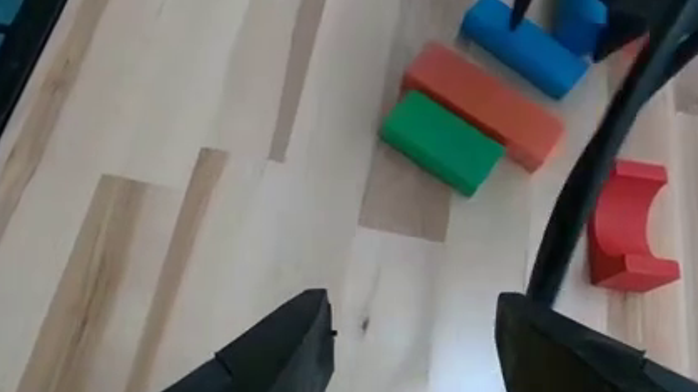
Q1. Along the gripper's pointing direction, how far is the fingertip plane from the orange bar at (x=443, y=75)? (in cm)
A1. around 21.0cm

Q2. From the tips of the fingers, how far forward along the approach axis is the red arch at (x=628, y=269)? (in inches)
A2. around 5.2in

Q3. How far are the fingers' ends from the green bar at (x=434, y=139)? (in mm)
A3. around 186mm

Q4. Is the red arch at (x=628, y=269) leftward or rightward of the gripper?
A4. right

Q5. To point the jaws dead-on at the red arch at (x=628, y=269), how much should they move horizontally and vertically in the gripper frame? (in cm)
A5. right 11.3cm / down 5.5cm

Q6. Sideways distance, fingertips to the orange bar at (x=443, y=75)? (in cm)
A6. right 3.2cm

